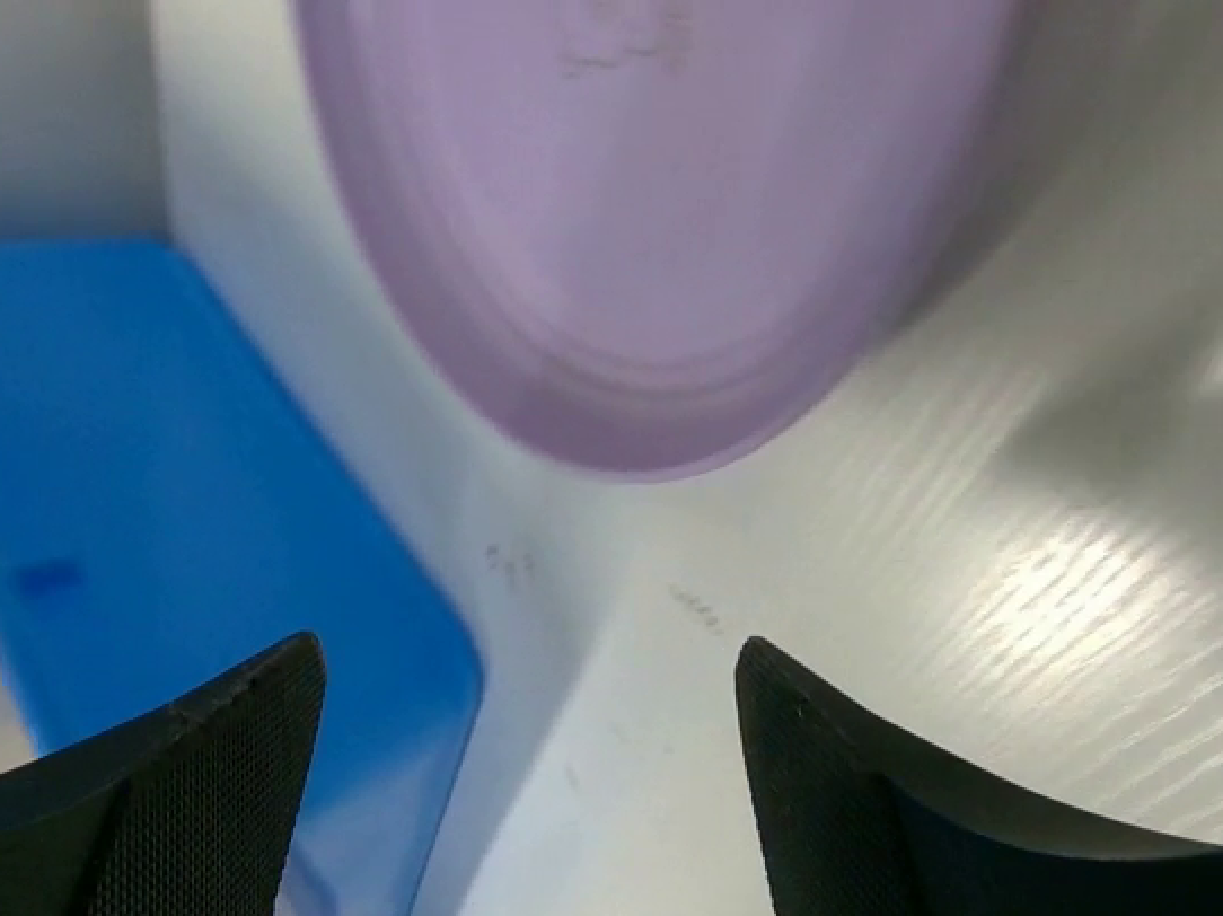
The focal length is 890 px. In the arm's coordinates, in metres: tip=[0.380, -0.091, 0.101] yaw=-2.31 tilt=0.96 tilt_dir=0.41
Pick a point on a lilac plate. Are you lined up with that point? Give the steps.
Lilac plate: at (641, 215)
Going straight down, the gripper lands at: (831, 512)
Error right in the image ≈ -0.060 m
Error up in the image ≈ 0.052 m
Image right, in the arm's axes = (cos(yaw), sin(yaw)) = (cos(-2.31), sin(-2.31)) = (-0.674, -0.739)
Image up, in the arm's axes = (-sin(yaw), cos(yaw)) = (0.739, -0.674)
Move = error right × image right + error up × image up = -0.060 × (-0.674, -0.739) + 0.052 × (0.739, -0.674) = (0.079, 0.009) m
Target = tip + move = (0.380, -0.091) + (0.079, 0.009) = (0.459, -0.082) m
Distance to move = √(0.079² + 0.009²) = 0.080 m
Lined up (within 0.02 m)? 0.080 ≥ 0.02, so no
